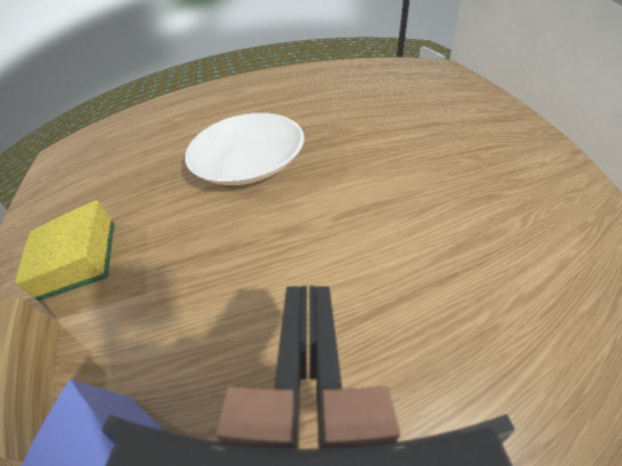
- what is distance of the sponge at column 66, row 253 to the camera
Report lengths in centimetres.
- 14.9 centimeters
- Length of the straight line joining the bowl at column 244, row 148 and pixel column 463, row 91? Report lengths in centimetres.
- 39.1 centimeters
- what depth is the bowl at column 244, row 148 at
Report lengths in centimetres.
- 26.0 centimeters
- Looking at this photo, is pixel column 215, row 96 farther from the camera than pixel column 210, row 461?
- Yes
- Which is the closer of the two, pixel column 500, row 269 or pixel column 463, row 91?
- Pixel column 500, row 269
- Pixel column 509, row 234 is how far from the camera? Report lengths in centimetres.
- 19.4 centimeters
